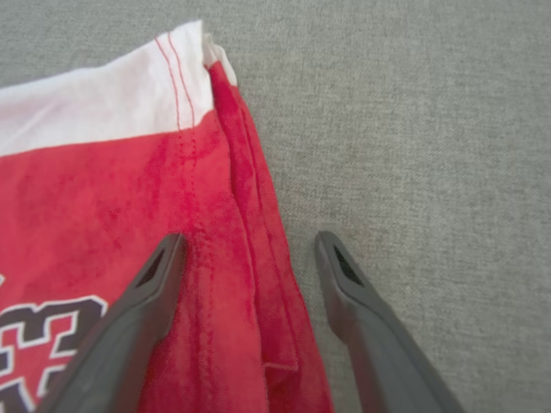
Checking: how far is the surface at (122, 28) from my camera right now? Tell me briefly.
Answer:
Roughly 6 inches.
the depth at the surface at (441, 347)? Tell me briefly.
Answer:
The camera is 3 inches from the surface at (441, 347).
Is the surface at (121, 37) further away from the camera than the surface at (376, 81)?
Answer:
yes
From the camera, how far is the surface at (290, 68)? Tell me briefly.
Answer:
5 inches from the camera.
